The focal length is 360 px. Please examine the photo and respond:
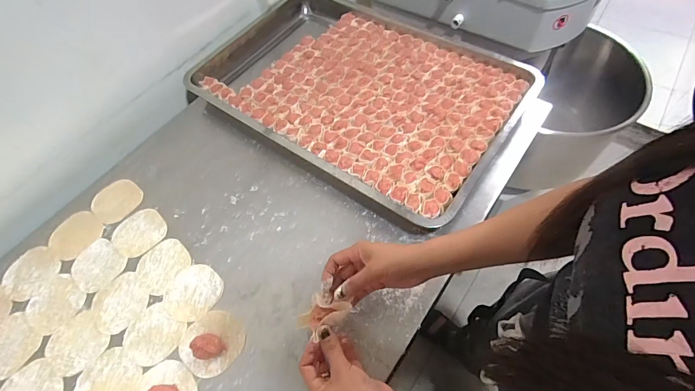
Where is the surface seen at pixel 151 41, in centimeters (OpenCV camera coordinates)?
(-37.3, -29.4, 68.4)

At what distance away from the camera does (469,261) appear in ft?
1.338

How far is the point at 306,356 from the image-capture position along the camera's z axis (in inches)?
16.41

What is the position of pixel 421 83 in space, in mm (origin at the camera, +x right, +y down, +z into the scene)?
(138, -211, 673)

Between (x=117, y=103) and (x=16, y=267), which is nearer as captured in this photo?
(x=16, y=267)

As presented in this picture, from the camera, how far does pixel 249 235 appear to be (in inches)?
22.35

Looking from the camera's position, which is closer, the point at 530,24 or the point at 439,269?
the point at 439,269

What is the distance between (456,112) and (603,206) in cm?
42.7

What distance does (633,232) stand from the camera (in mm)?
196

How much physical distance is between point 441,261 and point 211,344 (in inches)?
12.58

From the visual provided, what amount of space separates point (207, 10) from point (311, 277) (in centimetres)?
59.0

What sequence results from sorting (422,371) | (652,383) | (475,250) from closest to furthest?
(652,383) < (475,250) < (422,371)

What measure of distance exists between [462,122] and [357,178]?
20.9cm

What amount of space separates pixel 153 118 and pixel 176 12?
0.215 m

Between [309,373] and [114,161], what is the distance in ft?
1.911

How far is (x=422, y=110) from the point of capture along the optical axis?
0.637 m

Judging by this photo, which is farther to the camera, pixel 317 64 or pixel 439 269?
pixel 317 64

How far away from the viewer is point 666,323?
166mm

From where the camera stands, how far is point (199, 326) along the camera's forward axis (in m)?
0.504

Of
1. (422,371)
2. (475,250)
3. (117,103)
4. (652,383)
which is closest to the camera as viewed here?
(652,383)

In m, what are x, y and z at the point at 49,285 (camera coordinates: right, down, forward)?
(-0.460, 0.138, 0.553)

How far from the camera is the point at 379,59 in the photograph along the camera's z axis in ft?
2.353

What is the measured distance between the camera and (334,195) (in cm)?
60.0
